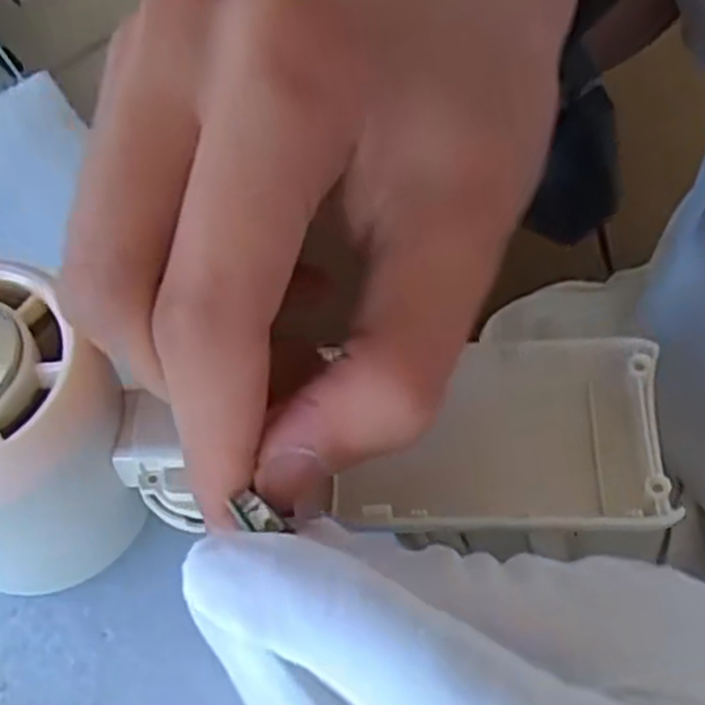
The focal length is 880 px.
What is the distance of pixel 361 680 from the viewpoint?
130 millimetres

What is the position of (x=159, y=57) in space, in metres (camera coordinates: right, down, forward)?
(-0.031, -0.045, 0.147)

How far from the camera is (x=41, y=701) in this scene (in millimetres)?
182

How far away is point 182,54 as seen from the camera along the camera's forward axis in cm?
14.6

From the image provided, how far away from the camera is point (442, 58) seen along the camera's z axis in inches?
6.47

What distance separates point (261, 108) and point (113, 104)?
0.102 feet

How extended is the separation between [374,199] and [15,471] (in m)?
0.081

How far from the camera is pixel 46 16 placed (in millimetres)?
529

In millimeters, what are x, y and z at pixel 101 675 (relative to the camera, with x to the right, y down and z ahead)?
(-57, 72, 186)

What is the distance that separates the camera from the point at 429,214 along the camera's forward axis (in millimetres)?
160

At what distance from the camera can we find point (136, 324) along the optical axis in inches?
5.70

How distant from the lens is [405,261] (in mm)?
159

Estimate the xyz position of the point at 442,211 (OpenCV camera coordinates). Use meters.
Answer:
(0.015, -0.023, 0.161)

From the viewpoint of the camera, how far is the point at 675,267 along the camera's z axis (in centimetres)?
33.1
